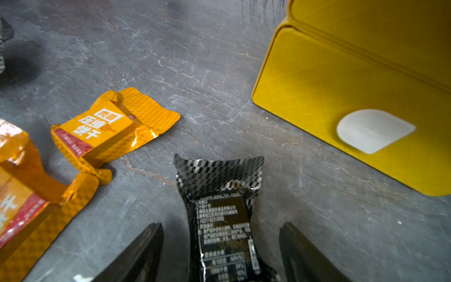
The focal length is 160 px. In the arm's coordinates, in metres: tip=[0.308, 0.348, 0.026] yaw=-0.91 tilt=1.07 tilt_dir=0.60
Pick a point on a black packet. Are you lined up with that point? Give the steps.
Black packet: pixel (219, 207)
Spot straight below the gripper: (222, 230)
Offset right in the image ≈ -0.002 m
Offset up in the image ≈ 0.013 m
Image right, in the arm's axes = (cos(yaw), sin(yaw)) = (cos(-0.91), sin(-0.91)) = (0.614, -0.790)
Image up, in the arm's axes = (-sin(yaw), cos(yaw)) = (0.790, 0.614)
Move = offset right × image right + offset up × image up = -0.002 × (0.614, -0.790) + 0.013 × (0.790, 0.614) = (0.009, 0.010) m
Target = tip + move = (0.308, 0.348) + (0.009, 0.010) = (0.317, 0.358) m
Length of the move = √(0.009² + 0.010²) = 0.013 m
Lined up (within 0.02 m)? 0.013 < 0.02, so yes
